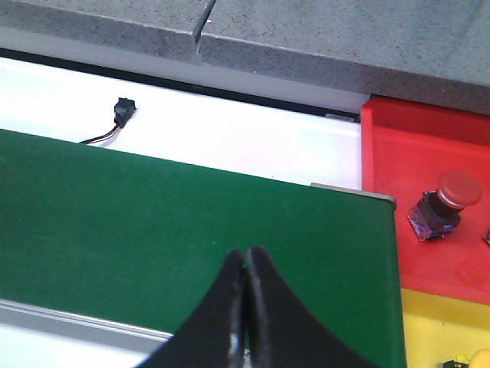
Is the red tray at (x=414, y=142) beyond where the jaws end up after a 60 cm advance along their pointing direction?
No.
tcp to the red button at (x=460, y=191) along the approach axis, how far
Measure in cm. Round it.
About 21 cm along the axis.
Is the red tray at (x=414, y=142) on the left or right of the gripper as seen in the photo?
right
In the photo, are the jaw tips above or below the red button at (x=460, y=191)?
In the photo, the jaw tips are below the red button at (x=460, y=191).
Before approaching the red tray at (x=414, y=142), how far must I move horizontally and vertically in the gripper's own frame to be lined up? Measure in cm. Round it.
Move 22 cm to the right and 6 cm down.
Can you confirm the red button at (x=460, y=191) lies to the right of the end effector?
Yes.
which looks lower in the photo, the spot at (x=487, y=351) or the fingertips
In the photo, the spot at (x=487, y=351) appears lower than the fingertips.
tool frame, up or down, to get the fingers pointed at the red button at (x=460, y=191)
You'd move down.
